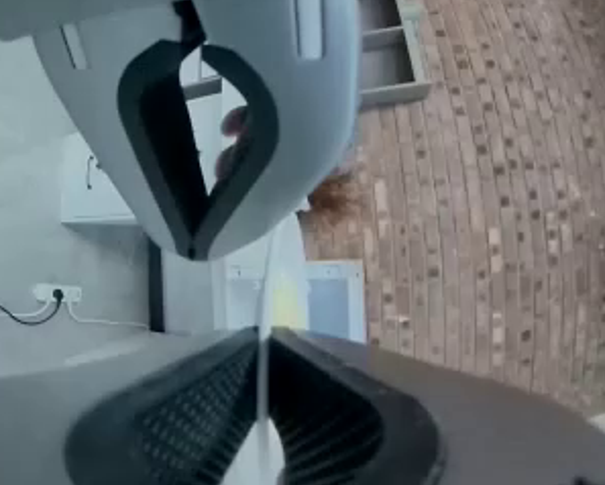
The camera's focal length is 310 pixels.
### Is the distance from the camera to the spot at pixel <115, 82> greater than the distance to the spot at pixel <434, 239>? Answer yes or no.
no

### Is the distance from the camera to the spot at pixel <345, 210> greater than the distance to the spot at pixel <265, 200>? Answer yes or no.
yes

### Is the distance from the camera to the spot at pixel <504, 166> greater than the distance to the spot at pixel <227, 243>? Answer yes or no.
yes

### What distance is the spot at pixel <70, 298> from the camera at in cm? A rough figure will do.
94 cm

### How far is it from the spot at pixel <70, 298> over to the spot at pixel <227, 243> in cm? A rough figure will do.
116 cm

### What's the distance between the spot at pixel <434, 239> and the spot at pixel <115, 82> in cm? A rough figure will do.
115 cm

